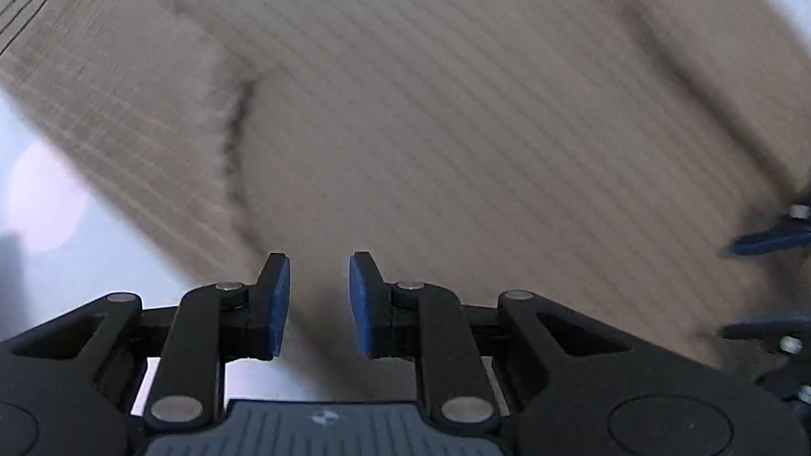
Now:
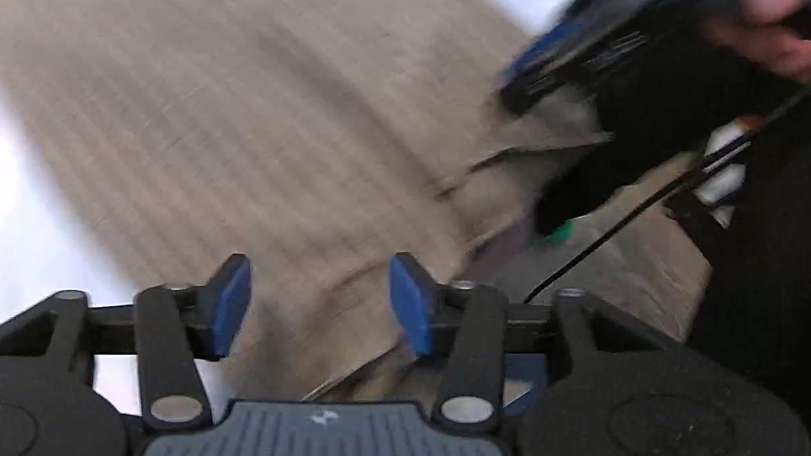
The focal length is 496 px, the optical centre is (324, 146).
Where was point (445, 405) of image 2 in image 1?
on the gripper
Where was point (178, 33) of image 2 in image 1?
[668, 137]
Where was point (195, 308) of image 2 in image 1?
on the gripper
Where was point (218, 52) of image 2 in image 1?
[701, 156]
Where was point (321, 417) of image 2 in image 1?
on the gripper
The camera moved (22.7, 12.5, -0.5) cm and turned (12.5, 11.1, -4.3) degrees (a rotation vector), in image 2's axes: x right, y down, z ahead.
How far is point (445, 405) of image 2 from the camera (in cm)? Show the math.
In image 1: it moves with the camera, so can't triangulate
Estimated depth ≈ 5.7 cm
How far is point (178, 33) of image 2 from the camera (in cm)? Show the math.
In image 1: (668, 137)
Lens distortion: too large to triangulate
Estimated depth ≈ 26.4 cm
